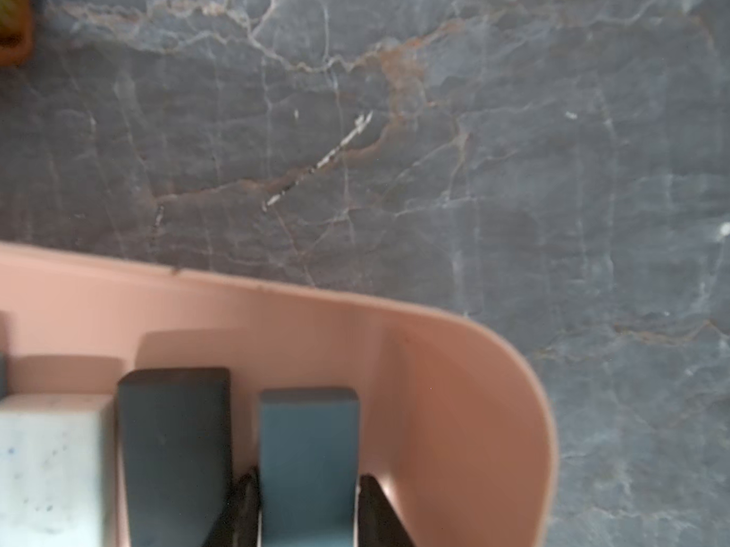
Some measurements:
lateral and vertical end effector move to the blue eraser at (x=308, y=458): left 0.2 centimeters; up 1.4 centimeters
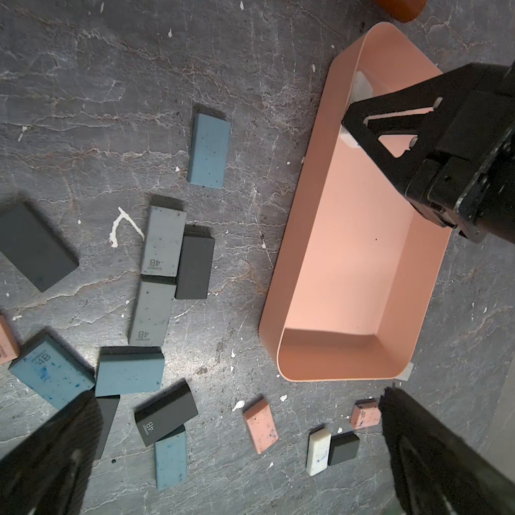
lateral and vertical end effector move to the blue eraser at (x=210, y=133): left 2.2 centimeters; up 6.4 centimeters
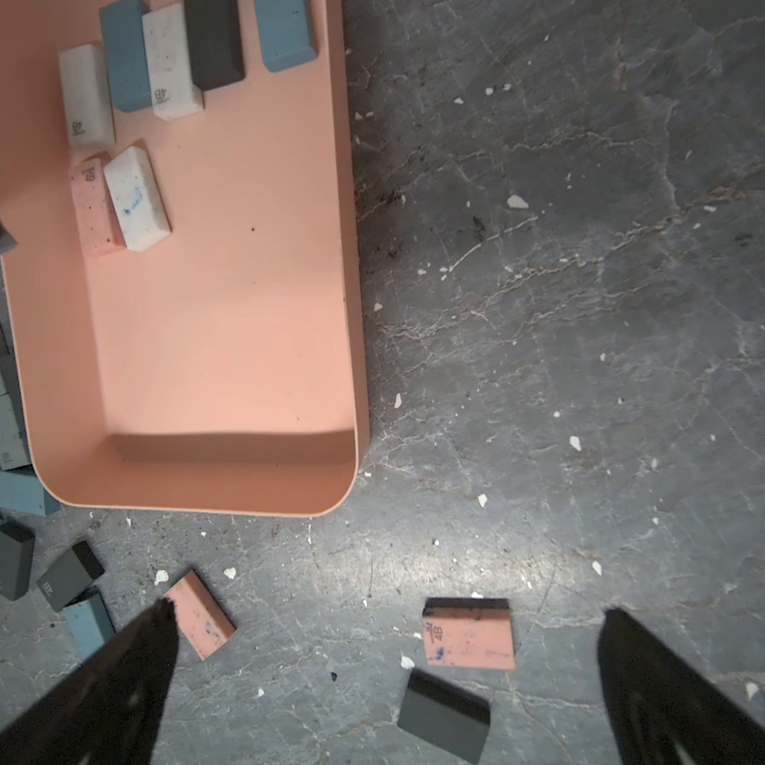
lateral and vertical end effector move to the white eraser at (x=80, y=62): left 17.3 centimeters; up 13.0 centimeters
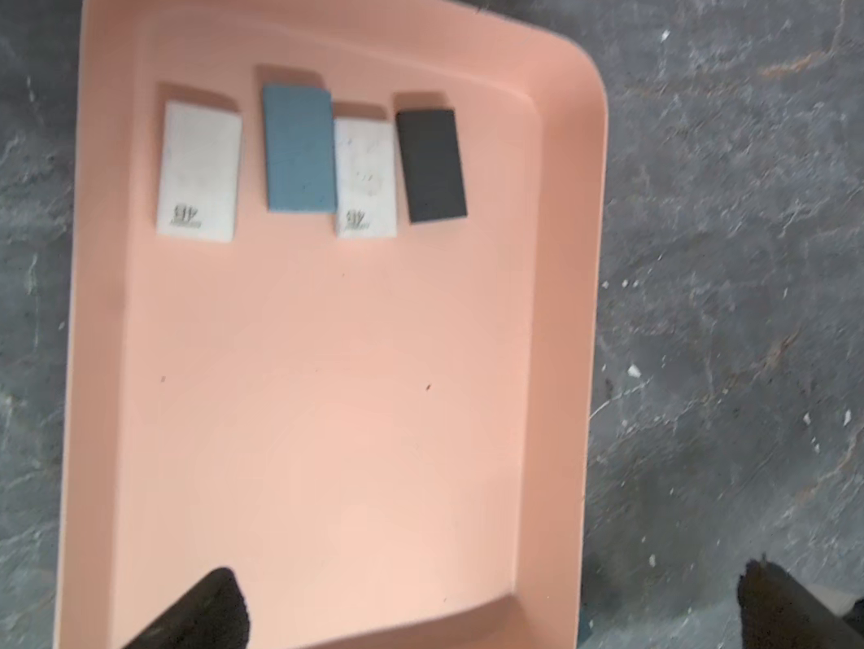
lateral and vertical end effector move to the blue eraser at (x=298, y=110): left 7.4 centimeters; up 5.3 centimeters
